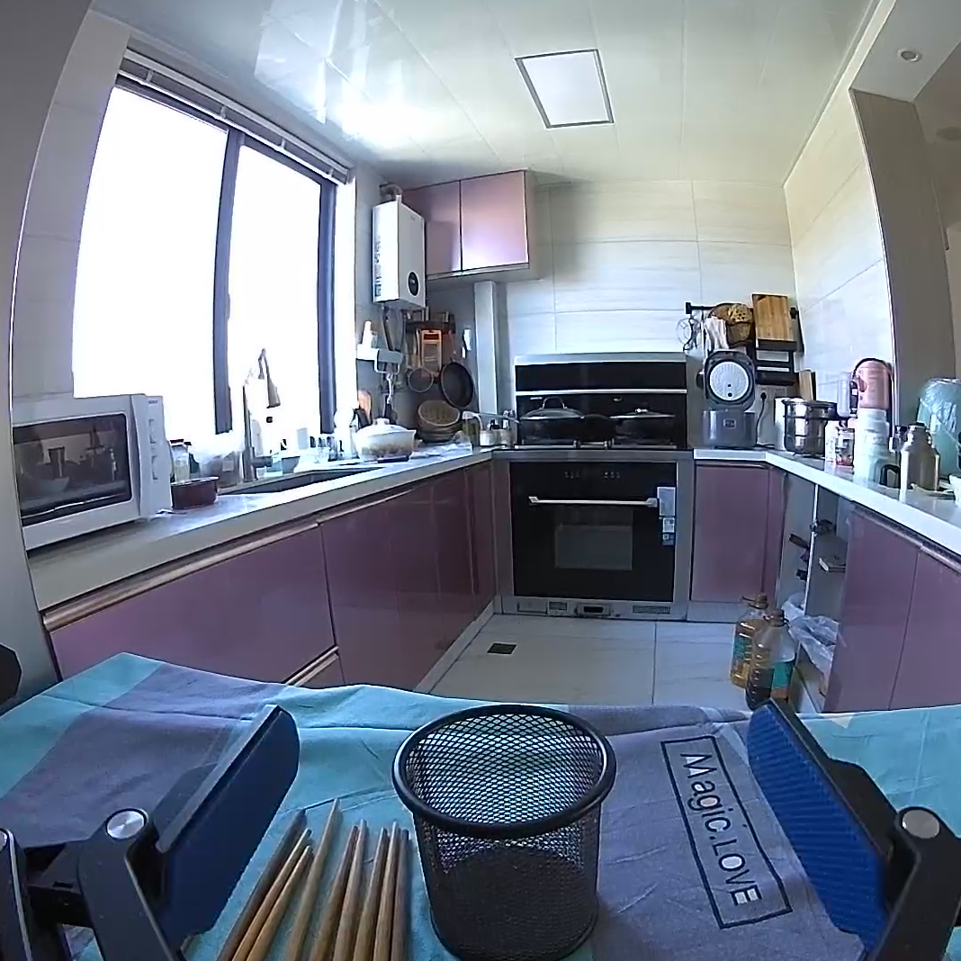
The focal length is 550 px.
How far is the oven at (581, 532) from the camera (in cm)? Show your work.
Physical span ≈ 90.6 cm
Opposite edges: (497, 532), (691, 534)
Apparent span = √((691 - 497)² + (534 - 532)²) = 194 px
Depth = focal length × physical span / apparent span = 550 × 90.6 / 194 = 256.9 cm
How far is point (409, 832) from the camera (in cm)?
28.2
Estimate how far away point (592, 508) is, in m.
2.504
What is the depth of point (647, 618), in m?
2.568
